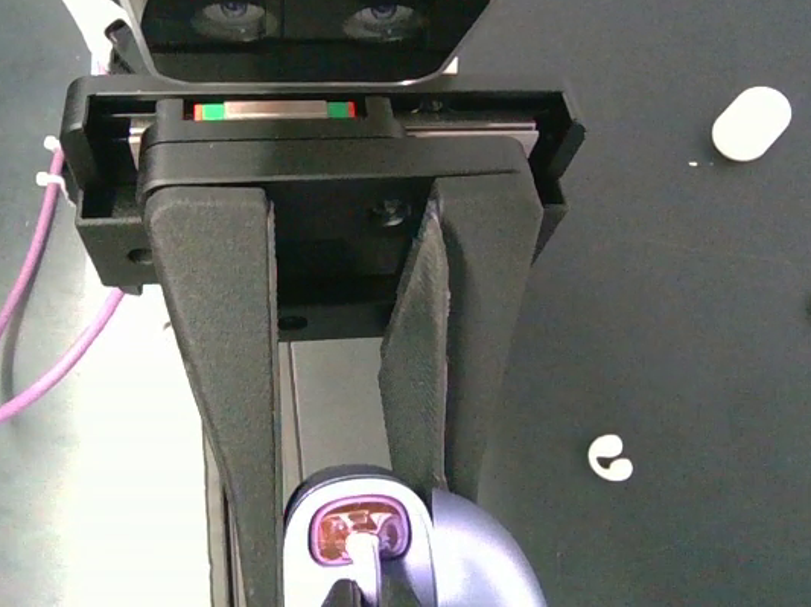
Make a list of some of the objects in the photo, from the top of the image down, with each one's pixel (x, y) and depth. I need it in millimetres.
1. white rounded object: [746, 130]; 480 mm
2. white rounded object: [621, 469]; 406 mm

